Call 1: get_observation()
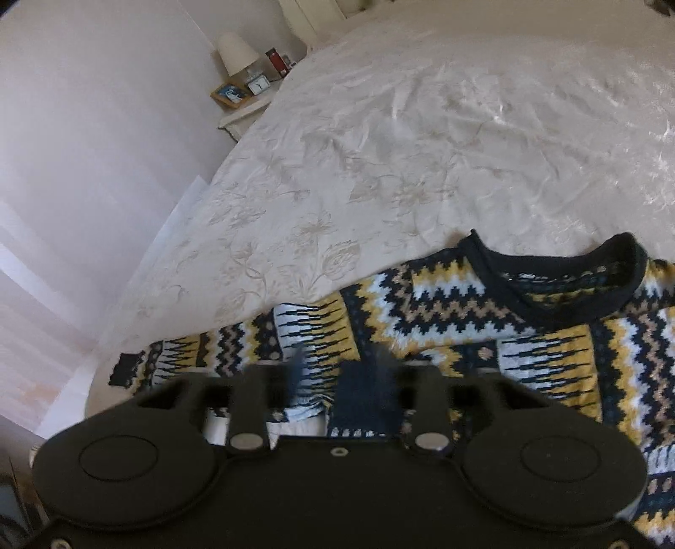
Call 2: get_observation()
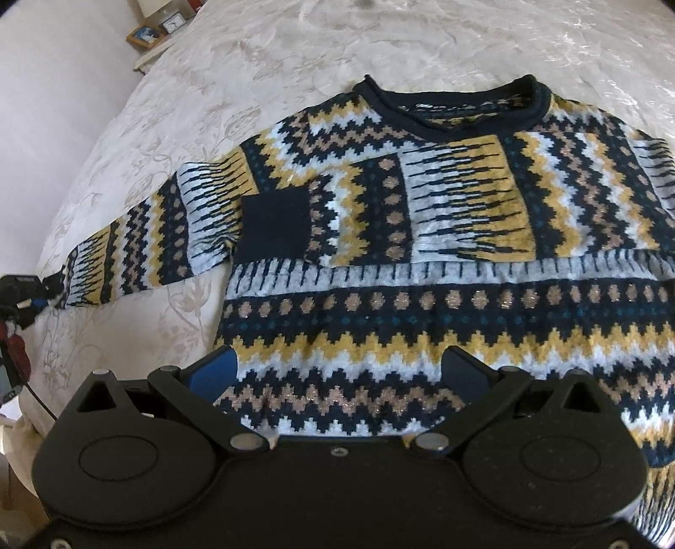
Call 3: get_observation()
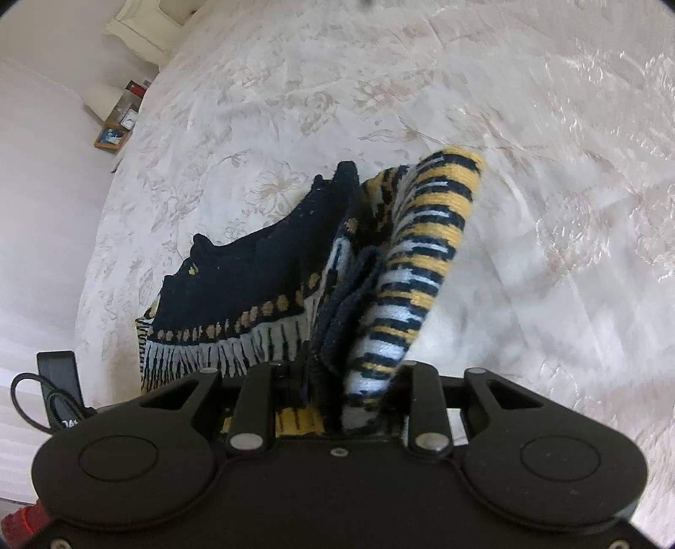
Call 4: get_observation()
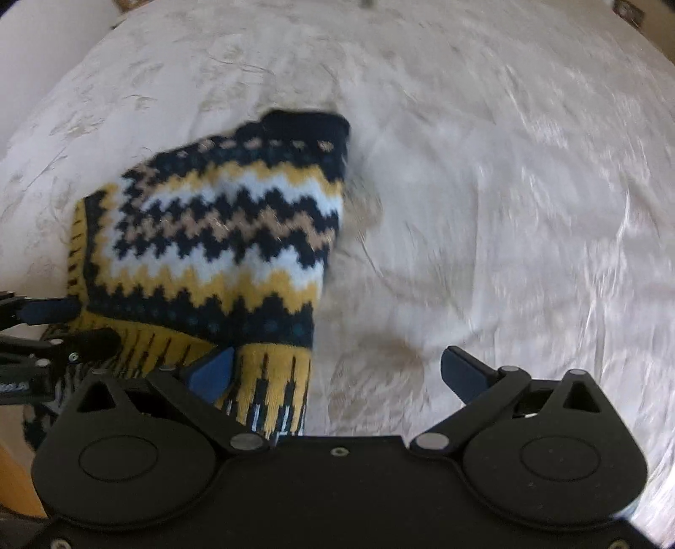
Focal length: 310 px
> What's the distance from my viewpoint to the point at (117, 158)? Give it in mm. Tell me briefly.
Roughly 240 millimeters.
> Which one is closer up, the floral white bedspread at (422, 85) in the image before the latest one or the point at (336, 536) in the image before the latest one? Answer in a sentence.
The point at (336, 536) in the image before the latest one is the nearer one.
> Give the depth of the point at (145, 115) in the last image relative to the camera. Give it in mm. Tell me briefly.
262 millimeters, roughly.
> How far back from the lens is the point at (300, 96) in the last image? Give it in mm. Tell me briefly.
Roughly 246 millimeters.
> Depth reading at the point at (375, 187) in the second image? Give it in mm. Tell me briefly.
Maybe 242 millimeters.
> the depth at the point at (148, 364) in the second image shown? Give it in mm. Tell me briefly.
Looks like 252 millimeters.
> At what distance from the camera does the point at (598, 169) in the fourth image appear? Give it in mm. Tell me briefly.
Roughly 197 millimeters from the viewpoint.
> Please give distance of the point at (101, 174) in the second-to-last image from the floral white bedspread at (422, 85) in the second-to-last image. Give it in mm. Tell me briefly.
1773 millimeters or so.
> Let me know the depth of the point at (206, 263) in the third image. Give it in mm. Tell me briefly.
Close to 322 millimeters.
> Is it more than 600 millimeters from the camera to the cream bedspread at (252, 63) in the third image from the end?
No.
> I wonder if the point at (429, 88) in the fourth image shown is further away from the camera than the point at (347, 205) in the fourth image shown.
Yes.
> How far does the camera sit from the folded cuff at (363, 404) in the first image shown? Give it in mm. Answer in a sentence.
It's roughly 260 millimeters from the lens.
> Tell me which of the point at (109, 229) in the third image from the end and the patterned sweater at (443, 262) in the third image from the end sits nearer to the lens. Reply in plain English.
Closer: the patterned sweater at (443, 262) in the third image from the end
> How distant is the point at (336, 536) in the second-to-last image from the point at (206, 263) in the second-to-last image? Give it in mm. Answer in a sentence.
The distance is about 327 millimeters.
